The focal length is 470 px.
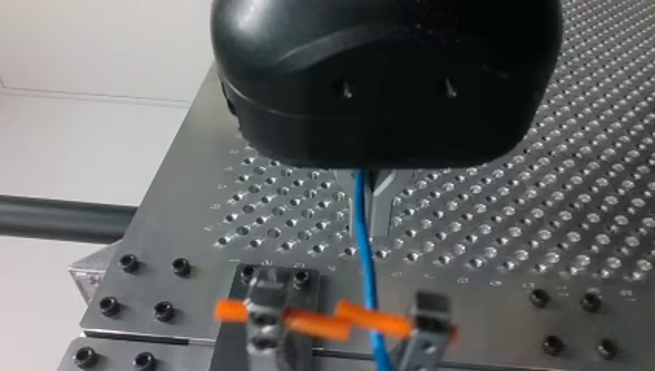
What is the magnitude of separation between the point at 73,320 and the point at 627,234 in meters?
1.055

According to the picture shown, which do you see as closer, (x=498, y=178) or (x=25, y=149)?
(x=498, y=178)

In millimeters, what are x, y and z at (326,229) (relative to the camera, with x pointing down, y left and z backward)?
(20, 4, -310)

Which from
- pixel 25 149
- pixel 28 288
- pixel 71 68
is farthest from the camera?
pixel 71 68

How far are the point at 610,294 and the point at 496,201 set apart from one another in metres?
0.092

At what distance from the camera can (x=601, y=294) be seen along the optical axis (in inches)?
11.23

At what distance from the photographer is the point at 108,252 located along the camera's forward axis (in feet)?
0.996

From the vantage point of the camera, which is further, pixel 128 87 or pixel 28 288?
pixel 128 87

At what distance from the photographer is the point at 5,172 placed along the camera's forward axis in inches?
50.44

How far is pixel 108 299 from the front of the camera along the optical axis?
0.842 ft

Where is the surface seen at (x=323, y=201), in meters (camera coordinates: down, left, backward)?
(0.001, 0.006, -0.328)

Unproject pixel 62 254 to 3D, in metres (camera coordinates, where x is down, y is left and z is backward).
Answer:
(0.130, 0.648, -1.130)

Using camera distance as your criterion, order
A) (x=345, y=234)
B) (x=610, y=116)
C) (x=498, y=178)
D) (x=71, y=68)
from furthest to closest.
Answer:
1. (x=71, y=68)
2. (x=610, y=116)
3. (x=498, y=178)
4. (x=345, y=234)

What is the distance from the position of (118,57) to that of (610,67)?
4.416 ft

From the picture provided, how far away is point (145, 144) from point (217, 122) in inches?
43.71

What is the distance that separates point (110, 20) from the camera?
1.336 meters

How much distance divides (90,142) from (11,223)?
115.9 centimetres

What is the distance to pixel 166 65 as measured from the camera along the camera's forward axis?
1423 millimetres

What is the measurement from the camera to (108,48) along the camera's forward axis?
1397 mm

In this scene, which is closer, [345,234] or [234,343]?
[234,343]

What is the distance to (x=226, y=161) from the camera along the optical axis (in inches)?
13.82

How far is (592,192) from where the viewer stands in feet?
1.159

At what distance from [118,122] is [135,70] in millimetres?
169
